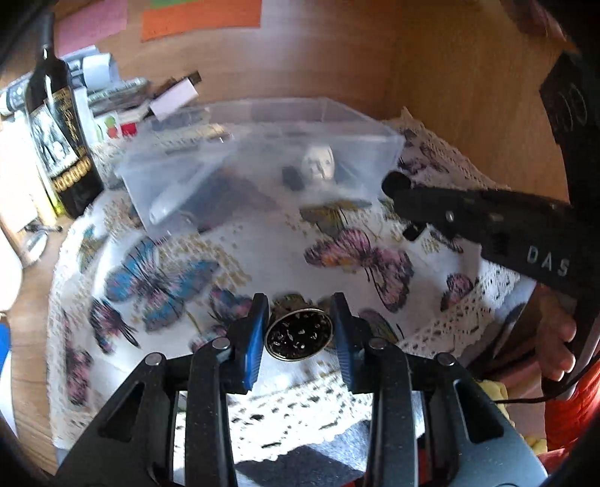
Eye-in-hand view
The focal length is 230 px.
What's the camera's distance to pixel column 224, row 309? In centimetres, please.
14.0 cm
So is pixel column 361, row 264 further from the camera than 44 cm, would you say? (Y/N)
N
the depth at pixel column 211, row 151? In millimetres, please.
141 mm
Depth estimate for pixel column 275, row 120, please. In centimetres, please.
29.3 cm
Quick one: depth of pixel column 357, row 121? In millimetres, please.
248 mm
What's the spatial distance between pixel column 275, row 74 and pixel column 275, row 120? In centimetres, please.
15.2 cm
